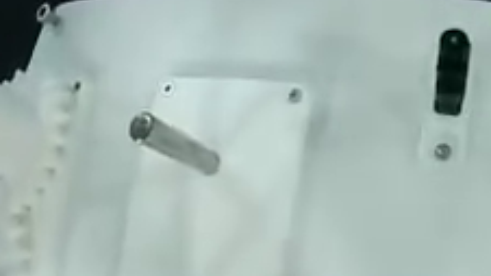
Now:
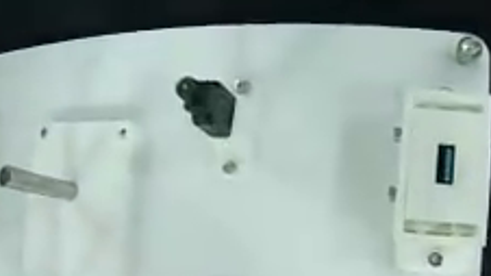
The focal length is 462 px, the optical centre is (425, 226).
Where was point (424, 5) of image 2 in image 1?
out of view
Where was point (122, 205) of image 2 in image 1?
[286, 185]
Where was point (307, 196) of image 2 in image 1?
out of view
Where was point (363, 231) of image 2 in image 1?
out of view
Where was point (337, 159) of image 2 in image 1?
out of view
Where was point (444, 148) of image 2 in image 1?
out of view
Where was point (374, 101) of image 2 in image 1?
out of view
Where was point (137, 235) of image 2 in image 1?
[305, 224]
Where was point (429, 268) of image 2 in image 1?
out of view
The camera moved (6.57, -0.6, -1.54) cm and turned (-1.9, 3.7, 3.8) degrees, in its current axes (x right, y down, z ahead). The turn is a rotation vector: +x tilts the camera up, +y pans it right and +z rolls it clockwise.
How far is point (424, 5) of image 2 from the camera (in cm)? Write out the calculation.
Match in image 1: out of view, so can't triangulate
Depth ≈ 17.5 cm
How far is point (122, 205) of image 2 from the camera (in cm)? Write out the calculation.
Match in image 1: (286, 185)
Lens distortion: too large to triangulate
Depth ≈ 15.5 cm
